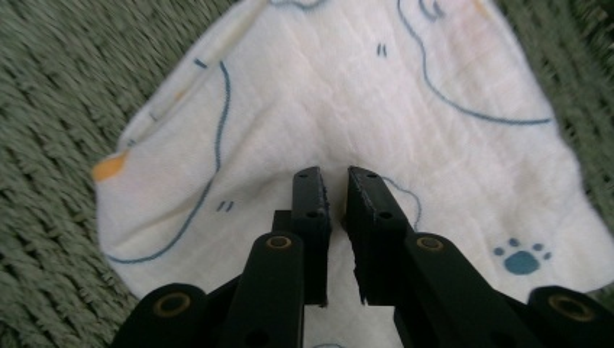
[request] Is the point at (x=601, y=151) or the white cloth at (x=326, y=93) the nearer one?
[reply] The white cloth at (x=326, y=93), it seems.
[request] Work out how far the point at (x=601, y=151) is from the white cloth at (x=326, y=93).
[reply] Roughly 11.6 cm in a straight line.
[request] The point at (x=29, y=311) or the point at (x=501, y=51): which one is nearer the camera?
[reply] Pretty sure it's the point at (x=501, y=51).
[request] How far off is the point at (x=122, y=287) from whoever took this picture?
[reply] Maybe 11.3 cm.
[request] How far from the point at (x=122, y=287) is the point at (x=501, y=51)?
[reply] 15.0 cm or so.
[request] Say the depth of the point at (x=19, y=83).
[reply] 11.1 cm, roughly.
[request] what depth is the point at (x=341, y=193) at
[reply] 10.5 cm from the camera.
